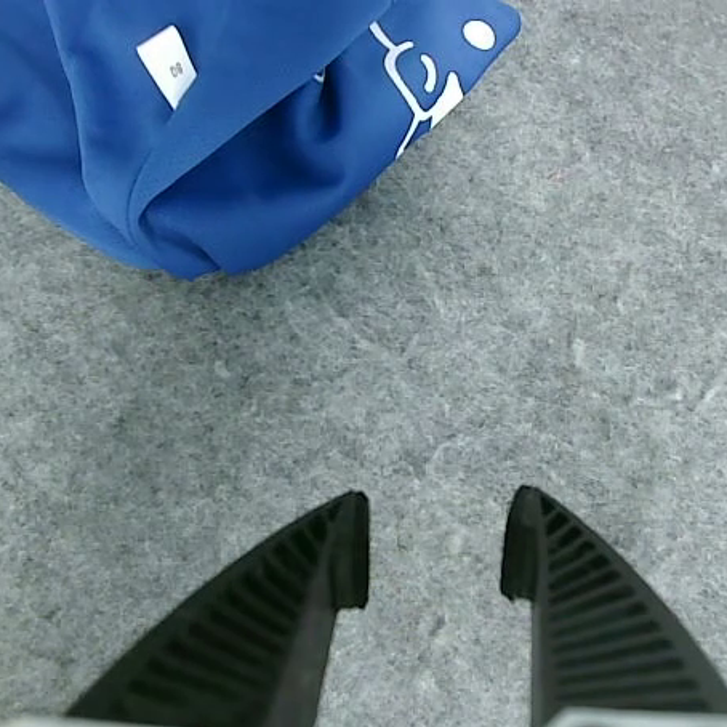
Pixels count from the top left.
For the little white tag, the width is 1.1 cm.
The estimated length of the little white tag is 1.6 cm.
